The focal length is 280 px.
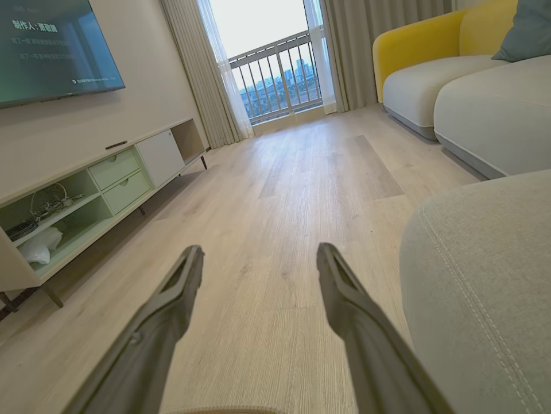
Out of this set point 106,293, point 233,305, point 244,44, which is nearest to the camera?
point 233,305

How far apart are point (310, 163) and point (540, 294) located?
5.957 feet

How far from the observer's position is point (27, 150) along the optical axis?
1471mm

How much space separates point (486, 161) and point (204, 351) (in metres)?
1.14

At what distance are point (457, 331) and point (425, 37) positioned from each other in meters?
2.79

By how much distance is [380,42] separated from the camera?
8.311 feet

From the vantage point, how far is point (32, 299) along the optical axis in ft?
4.42

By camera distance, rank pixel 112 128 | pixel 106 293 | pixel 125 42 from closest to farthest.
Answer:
pixel 106 293 < pixel 112 128 < pixel 125 42

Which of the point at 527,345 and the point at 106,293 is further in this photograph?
the point at 106,293

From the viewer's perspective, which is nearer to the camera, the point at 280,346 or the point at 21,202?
the point at 280,346

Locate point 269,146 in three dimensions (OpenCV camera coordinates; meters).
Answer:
(-0.065, -0.620, 2.951)

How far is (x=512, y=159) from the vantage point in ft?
2.95

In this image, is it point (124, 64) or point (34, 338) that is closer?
point (34, 338)

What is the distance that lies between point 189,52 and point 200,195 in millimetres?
2370

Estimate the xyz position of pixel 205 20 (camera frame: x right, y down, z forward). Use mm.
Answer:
(-842, -2233, 3348)

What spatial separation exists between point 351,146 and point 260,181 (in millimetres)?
710

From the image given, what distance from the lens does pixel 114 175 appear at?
1.61m

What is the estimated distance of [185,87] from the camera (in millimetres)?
3551

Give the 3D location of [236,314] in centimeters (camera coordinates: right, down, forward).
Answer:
(-12.0, 32.8, 86.2)

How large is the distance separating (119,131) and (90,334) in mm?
1748

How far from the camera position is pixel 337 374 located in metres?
0.62

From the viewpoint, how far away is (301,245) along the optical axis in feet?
3.65

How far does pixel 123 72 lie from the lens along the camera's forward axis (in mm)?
2397
